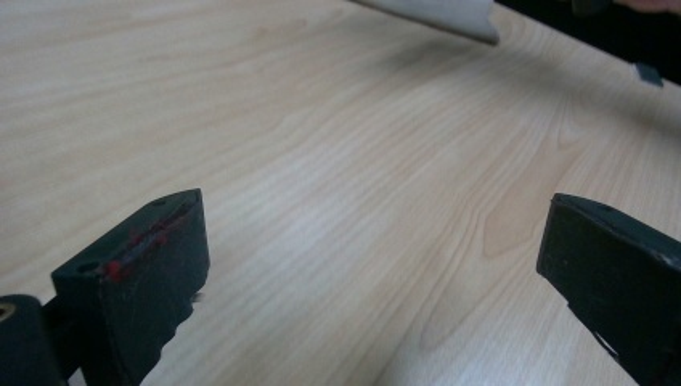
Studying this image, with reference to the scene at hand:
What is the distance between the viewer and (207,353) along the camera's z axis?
11.4 centimetres

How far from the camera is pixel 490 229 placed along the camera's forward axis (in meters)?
0.175

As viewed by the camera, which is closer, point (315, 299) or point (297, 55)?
point (315, 299)

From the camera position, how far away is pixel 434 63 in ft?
0.953

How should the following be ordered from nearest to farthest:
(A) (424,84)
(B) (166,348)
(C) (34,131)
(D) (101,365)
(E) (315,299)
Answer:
(D) (101,365) < (B) (166,348) < (E) (315,299) < (C) (34,131) < (A) (424,84)

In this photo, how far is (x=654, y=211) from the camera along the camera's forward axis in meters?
0.211

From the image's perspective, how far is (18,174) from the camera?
0.145 meters

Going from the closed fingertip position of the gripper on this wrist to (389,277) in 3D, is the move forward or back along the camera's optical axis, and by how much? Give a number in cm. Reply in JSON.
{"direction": "forward", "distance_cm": 3.2}

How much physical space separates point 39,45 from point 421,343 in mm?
266

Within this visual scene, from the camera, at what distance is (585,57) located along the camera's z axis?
367 millimetres

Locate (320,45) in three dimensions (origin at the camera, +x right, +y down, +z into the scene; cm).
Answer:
(-1.6, -11.6, 27.3)

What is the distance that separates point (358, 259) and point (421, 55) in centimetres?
21.6

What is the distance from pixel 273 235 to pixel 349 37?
0.688 feet

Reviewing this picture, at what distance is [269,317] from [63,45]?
0.215 meters

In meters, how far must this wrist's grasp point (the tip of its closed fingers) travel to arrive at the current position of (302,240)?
0.047

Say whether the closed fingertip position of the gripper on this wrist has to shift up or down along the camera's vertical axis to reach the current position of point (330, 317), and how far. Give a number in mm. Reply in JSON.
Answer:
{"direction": "down", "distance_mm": 39}

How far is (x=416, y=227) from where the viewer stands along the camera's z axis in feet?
0.549

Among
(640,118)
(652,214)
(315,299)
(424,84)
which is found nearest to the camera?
(315,299)

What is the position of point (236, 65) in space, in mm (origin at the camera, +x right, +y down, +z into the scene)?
(-70, -86, 233)

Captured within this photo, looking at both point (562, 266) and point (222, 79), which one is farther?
point (222, 79)

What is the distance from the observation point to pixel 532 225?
0.601ft

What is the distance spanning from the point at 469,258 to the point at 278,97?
14.5cm

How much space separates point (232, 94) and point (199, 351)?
5.88 inches

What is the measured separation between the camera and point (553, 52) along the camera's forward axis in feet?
1.180

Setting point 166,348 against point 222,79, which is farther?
point 222,79

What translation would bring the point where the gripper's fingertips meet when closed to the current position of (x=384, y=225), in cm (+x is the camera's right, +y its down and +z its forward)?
(1.1, 0.8, 5.1)

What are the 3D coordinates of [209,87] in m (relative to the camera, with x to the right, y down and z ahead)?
(-0.079, -0.064, 0.211)
